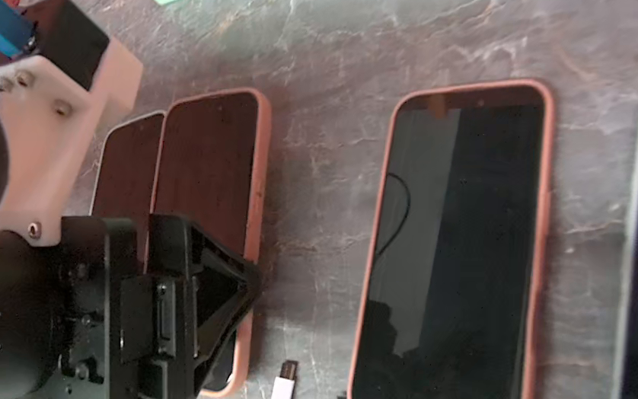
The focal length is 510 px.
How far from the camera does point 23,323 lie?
16.5cm

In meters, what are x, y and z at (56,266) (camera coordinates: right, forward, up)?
(-0.097, 0.181, -0.023)

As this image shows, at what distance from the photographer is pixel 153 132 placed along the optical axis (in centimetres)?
36.8

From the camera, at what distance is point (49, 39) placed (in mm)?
197

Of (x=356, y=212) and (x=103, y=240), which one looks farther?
(x=356, y=212)

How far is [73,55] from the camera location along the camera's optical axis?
20.1cm

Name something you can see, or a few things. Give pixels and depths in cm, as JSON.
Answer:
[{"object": "pink-cased phone", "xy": [451, 267], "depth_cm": 22.9}]

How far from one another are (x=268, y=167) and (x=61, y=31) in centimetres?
14.2

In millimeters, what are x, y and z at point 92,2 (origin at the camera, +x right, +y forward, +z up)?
(-236, 512, 190)

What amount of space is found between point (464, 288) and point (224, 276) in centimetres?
10.6

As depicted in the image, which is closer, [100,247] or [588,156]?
[100,247]

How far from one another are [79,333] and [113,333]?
15 millimetres

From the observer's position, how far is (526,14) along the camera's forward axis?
261mm

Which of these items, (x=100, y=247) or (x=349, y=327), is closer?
(x=100, y=247)

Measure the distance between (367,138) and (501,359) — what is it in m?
0.126

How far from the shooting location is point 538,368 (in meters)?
0.208

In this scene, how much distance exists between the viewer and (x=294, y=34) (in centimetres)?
34.2

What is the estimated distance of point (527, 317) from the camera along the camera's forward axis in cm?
20.8
